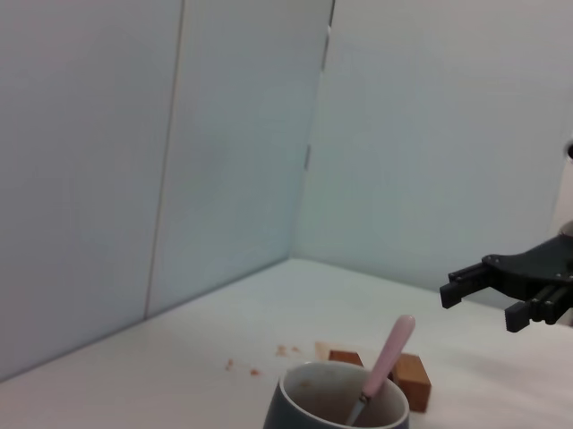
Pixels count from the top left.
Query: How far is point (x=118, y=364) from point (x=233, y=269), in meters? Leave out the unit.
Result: 0.295
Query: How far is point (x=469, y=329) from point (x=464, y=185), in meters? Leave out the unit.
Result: 0.240
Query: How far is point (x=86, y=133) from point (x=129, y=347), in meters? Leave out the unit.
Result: 0.212
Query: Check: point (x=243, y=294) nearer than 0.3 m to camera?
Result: no
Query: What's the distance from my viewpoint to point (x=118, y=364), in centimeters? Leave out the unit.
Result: 50.4
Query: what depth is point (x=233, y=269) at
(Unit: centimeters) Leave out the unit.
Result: 78.2
